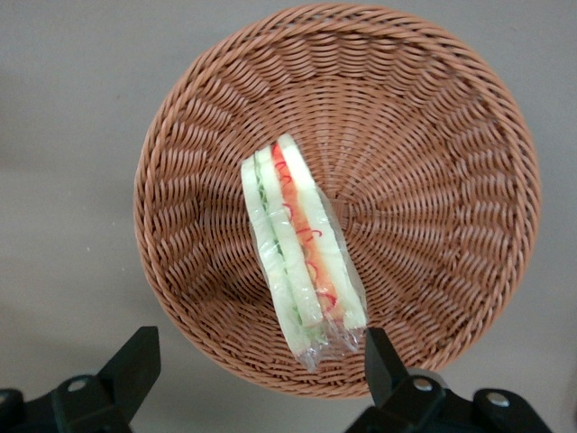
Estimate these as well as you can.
Which of the two, the basket at (433,135) or the sandwich at (302,253), is further from the camera? Tell me briefly. That's the basket.
please estimate depth for the spot at (116,274)
I need it in cm. Round it. Tell me briefly. Depth: 33 centimeters.
Under 60 centimeters from the camera, the spot at (143,32)? True or false? True.
